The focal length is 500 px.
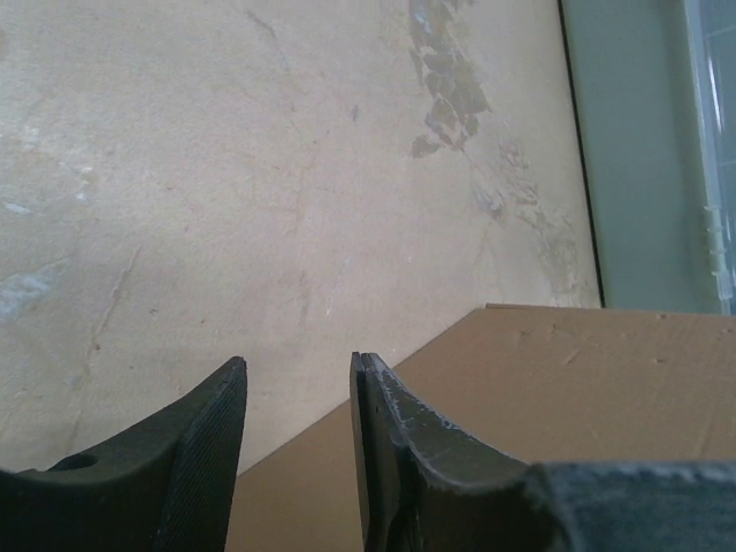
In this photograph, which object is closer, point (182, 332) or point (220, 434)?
point (220, 434)

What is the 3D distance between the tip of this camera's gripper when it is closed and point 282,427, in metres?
0.09

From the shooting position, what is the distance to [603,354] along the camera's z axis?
26.2cm

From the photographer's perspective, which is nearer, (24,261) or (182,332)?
(24,261)

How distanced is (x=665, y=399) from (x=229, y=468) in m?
0.19

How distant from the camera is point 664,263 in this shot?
499mm

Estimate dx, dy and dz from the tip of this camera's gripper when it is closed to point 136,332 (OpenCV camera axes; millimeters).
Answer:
(-68, -4, 32)

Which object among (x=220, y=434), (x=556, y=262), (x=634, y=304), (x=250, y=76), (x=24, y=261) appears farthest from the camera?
(x=634, y=304)

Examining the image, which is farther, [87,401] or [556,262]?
[556,262]

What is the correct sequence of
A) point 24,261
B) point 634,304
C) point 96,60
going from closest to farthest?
point 24,261 < point 96,60 < point 634,304

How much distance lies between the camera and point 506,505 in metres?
0.04

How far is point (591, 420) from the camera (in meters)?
0.21

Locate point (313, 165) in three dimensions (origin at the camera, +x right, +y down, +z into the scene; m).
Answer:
(-0.028, -0.057, 0.251)

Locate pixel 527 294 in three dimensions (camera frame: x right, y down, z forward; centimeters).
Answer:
(13.2, 1.6, 42.4)

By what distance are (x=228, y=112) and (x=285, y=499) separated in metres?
0.17

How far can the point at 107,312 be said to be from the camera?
0.561 ft

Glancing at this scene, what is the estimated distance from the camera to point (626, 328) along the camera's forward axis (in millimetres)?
283

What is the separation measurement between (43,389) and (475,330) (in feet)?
0.79

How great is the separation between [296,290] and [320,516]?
0.10 meters

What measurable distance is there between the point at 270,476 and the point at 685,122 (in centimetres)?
46.0

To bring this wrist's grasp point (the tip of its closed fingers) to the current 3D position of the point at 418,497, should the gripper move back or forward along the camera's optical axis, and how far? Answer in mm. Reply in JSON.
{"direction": "back", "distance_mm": 79}

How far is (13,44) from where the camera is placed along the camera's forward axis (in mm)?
154

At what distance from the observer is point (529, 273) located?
0.43 metres

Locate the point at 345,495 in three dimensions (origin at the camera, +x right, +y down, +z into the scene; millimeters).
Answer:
(-9, 83, 185)

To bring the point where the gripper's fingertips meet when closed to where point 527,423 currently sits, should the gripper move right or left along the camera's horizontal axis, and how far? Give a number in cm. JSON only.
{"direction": "right", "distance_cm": 8.7}

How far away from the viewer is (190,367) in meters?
0.19

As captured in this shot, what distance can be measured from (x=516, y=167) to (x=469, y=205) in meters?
0.09
